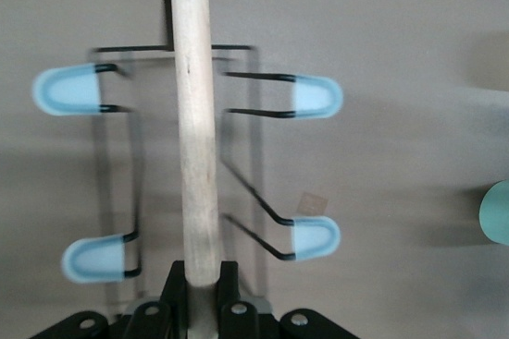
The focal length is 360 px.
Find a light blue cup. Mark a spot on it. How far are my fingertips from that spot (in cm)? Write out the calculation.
Where the fingertips would meet: pixel (205, 281), depth ≈ 16.4 cm
Light blue cup: pixel (501, 202), depth ≈ 38.0 cm
Ahead = object depth - fingertip depth = 38.0 - 16.4 = 21.6 cm
Right of the fingertips ≈ 30.2 cm
Down from the fingertips ≈ -0.2 cm
Total distance = sqrt(ahead^2 + right^2 + down^2) = sqrt(21.6^2 + 30.2^2 + (-0.2)^2) = 37.1 cm
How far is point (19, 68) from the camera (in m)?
0.309
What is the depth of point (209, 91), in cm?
13.7
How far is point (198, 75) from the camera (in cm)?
13.4
